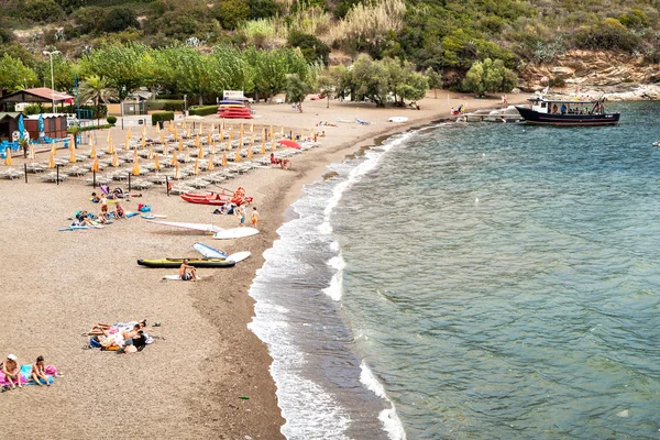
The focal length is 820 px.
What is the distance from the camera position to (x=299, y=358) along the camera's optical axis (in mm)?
24406

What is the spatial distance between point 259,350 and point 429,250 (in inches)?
587

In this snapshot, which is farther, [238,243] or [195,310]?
[238,243]

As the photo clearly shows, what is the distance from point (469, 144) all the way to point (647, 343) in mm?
53427

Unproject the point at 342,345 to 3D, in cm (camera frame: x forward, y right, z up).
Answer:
(2578, 40, -394)

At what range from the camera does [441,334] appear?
27328 mm

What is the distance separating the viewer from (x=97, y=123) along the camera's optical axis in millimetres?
79125

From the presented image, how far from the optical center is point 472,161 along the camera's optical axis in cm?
6762

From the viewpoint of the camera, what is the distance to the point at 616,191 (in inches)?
2122

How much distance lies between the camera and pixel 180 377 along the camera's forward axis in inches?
853

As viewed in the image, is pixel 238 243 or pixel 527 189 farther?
pixel 527 189

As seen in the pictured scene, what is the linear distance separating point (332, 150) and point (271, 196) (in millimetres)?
23943

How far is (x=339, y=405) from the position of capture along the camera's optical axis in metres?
21.6

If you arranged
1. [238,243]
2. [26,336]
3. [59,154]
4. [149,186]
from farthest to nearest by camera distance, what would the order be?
[59,154]
[149,186]
[238,243]
[26,336]

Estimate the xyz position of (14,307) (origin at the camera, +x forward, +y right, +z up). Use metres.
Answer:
(26.03, -9.95, -2.76)

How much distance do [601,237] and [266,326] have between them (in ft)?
68.8

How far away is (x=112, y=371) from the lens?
21.8 metres

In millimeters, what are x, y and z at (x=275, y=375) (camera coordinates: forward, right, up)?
(22969, -1517, -4336)

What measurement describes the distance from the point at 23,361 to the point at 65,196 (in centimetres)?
2411

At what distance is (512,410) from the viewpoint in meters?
22.0

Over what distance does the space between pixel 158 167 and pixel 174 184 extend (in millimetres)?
4868

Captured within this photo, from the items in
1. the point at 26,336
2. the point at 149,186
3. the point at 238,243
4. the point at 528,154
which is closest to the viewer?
the point at 26,336

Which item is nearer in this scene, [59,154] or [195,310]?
[195,310]
